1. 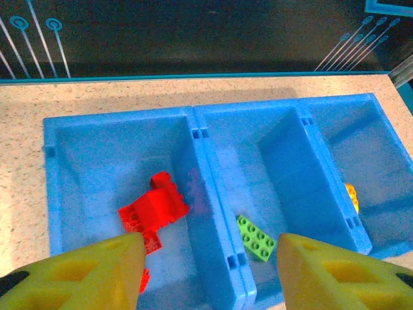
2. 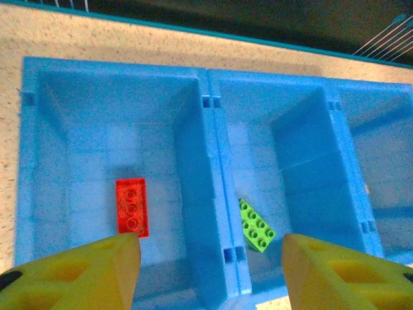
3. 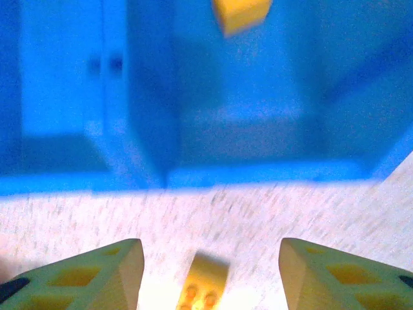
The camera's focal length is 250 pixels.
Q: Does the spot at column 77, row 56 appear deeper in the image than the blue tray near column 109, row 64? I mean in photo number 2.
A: yes
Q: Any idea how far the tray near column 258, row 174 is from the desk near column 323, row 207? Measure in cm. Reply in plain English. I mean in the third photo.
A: Estimated: 8.7 cm.
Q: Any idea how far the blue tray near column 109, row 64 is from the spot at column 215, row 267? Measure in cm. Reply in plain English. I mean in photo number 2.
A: That's roughly 19.7 cm.
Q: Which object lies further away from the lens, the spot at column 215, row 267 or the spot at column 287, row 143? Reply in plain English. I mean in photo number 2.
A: The spot at column 287, row 143, it's more distant.
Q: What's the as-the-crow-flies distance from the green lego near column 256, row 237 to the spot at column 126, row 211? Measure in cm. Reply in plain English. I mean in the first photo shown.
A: The distance is about 17.5 cm.
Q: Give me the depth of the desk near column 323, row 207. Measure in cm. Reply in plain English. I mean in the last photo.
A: It's roughly 21.3 cm from the lens.
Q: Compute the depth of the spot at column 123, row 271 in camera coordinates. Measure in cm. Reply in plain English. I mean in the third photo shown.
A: The spot at column 123, row 271 sits about 7.4 cm away.
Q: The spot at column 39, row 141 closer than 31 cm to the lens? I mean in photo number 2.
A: yes
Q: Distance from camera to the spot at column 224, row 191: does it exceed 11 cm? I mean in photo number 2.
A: yes
